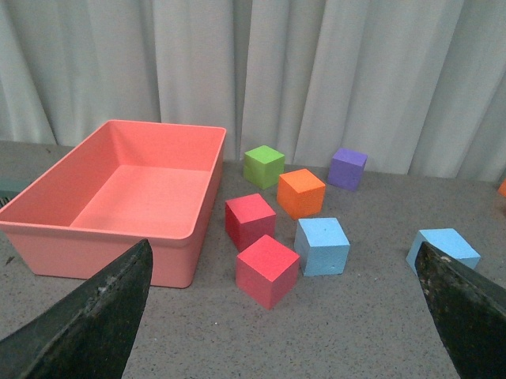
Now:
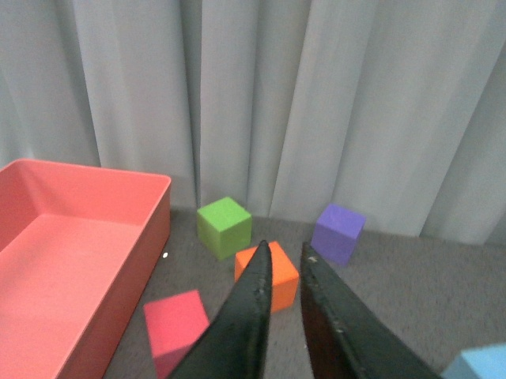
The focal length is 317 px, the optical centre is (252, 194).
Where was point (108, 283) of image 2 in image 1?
[206, 182]
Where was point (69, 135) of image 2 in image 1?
[139, 104]
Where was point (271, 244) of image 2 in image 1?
[303, 170]
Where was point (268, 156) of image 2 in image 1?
[293, 114]
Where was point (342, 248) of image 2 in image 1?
[352, 176]
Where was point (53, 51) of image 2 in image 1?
[134, 38]
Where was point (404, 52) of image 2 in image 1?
[391, 31]
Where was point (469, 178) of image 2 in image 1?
[441, 126]
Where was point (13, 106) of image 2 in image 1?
[96, 83]
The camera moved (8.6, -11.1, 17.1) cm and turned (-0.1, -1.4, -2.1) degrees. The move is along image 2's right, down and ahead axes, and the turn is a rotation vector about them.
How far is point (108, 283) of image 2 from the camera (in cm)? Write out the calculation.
Match in image 1: (206, 182)
Lens distortion: small
With the camera's turn undone = (206, 182) rotated by (0.1, 1.4, 2.1) degrees = (214, 180)
Shift in x = 214 - 108 = 106 px
Pixels from centre = 214 - 252 = -38 px
Depth = (focal length · move right - pixels from centre · move ahead) / shift = (317 · 8.6 - (-38) · 17.1) / 106 = (2726.2 - (-649.8)) / 106 = 3376 / 106 = 31.8 cm
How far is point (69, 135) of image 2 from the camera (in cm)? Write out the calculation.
Match in image 1: (139, 104)
Lens distortion: small
With the camera's turn undone = (139, 104) rotated by (0.1, 1.4, 2.1) degrees = (151, 100)
Shift in x = 151 - 69 = 82 px
Pixels from centre = 151 - 252 = -101 px
Depth = (focal length · move right - pixels from centre · move ahead) / shift = (317 · 8.6 - (-101) · 17.1) / 82 = (2726.2 - (-1727.1)) / 82 = 4453.3 / 82 = 54.3 cm
